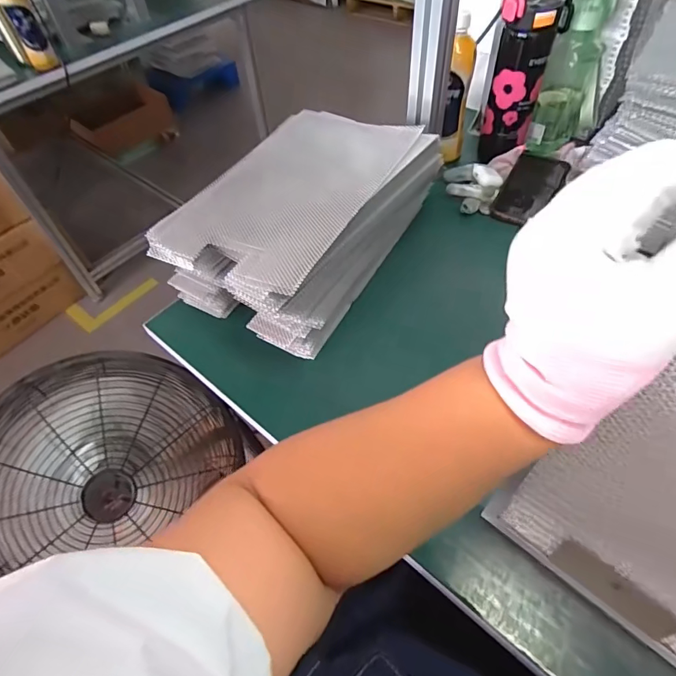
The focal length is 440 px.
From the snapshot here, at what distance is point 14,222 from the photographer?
4.602 ft

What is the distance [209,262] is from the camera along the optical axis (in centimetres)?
54.4

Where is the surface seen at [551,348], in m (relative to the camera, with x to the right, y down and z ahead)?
(0.095, 0.004, 0.200)

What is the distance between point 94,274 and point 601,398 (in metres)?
1.82

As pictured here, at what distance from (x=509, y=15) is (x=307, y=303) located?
0.49 meters

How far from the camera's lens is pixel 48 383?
28.53 inches

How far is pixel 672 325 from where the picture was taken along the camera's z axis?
0.18 m

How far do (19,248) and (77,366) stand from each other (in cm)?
101.1

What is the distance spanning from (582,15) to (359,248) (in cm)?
47.0

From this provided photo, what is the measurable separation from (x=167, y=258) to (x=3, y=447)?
440 millimetres

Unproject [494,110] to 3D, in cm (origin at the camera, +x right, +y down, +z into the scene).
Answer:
(24.6, -36.0, 68.7)

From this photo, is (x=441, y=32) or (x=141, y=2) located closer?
(x=441, y=32)

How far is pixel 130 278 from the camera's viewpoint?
170.4cm

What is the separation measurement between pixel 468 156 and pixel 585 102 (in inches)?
7.73

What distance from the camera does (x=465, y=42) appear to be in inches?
25.10

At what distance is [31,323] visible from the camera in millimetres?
1538

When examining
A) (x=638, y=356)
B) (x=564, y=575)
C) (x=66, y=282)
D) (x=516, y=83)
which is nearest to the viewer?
(x=638, y=356)

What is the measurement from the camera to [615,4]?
628mm

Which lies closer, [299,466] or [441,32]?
[299,466]

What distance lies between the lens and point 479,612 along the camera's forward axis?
38.3 centimetres

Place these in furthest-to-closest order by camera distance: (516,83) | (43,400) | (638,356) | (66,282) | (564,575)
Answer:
(66,282)
(43,400)
(516,83)
(564,575)
(638,356)

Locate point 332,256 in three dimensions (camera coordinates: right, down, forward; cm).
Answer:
(-0.6, -9.3, 49.6)
